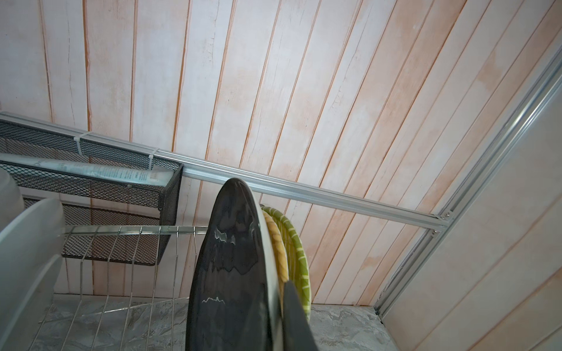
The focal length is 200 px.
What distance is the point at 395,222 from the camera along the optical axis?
23.31 inches

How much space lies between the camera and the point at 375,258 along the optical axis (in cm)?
64.2

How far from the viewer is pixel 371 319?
2.198ft

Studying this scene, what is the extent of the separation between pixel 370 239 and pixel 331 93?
1.407 ft

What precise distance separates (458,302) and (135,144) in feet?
2.852

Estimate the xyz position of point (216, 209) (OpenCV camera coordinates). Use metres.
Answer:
(-0.054, 0.026, 0.180)

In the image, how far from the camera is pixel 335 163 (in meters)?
0.481

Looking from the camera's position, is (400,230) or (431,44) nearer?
(431,44)

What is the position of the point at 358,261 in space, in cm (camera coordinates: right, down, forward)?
(26.6, 24.9, 63.4)

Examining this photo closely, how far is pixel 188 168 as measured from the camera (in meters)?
0.384

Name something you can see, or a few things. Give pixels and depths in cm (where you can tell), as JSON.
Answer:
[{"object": "black plate", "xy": [231, 268], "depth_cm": 14.5}, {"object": "woven plates", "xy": [279, 252]}]

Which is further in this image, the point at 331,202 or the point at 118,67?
the point at 331,202

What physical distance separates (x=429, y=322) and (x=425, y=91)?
2.036ft

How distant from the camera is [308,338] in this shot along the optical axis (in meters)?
0.063

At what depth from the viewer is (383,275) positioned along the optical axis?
2.244 ft

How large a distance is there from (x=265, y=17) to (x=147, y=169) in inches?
12.79

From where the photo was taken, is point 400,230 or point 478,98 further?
point 400,230

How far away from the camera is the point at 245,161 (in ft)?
1.441
